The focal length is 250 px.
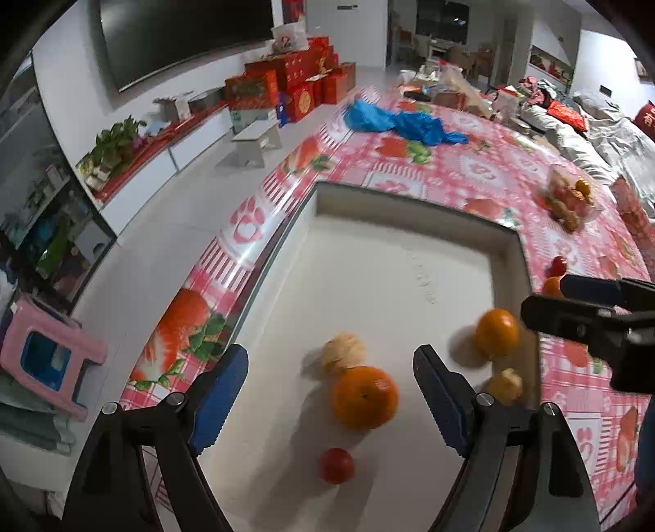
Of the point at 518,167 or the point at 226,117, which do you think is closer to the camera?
the point at 518,167

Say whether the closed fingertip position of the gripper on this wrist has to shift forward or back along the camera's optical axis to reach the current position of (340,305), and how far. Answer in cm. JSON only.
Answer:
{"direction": "forward", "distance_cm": 6.3}

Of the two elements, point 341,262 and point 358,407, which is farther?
point 341,262

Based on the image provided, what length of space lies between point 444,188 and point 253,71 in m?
1.914

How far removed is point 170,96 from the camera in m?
1.128

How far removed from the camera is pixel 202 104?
1247 millimetres

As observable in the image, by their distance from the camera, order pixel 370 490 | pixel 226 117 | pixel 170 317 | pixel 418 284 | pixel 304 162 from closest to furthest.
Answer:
pixel 370 490 < pixel 170 317 < pixel 418 284 < pixel 304 162 < pixel 226 117

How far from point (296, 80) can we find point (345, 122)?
177.1 centimetres

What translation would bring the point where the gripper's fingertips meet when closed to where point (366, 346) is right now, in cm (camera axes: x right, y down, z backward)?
(2.6, 1.2, -4.4)

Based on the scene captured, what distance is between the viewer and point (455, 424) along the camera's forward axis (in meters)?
0.065

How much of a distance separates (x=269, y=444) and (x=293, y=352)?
0.225 feet

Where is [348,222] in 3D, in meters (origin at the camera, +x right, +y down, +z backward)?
(0.019, -0.056, -0.243)

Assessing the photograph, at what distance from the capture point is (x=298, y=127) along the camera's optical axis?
5.278 feet

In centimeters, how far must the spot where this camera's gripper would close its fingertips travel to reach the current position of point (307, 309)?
6.5

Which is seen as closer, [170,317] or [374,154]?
[170,317]

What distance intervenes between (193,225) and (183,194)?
0.315 m

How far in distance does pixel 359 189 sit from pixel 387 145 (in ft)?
0.595

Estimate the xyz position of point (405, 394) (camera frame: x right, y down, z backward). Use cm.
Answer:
(5.1, 7.7, -15.4)

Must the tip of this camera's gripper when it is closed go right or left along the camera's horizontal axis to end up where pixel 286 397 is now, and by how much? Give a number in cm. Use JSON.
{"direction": "left", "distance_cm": 2.9}

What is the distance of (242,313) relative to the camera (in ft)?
0.513

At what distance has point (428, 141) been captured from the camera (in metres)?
0.353

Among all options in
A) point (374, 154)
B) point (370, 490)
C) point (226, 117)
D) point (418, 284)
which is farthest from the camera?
point (226, 117)

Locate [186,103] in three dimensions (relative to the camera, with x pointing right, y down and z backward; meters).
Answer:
(-0.953, -1.175, -1.173)

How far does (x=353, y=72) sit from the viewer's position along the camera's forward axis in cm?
211.0

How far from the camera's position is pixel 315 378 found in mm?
163

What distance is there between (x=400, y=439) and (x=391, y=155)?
0.345 metres

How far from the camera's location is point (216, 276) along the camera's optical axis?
0.630 feet
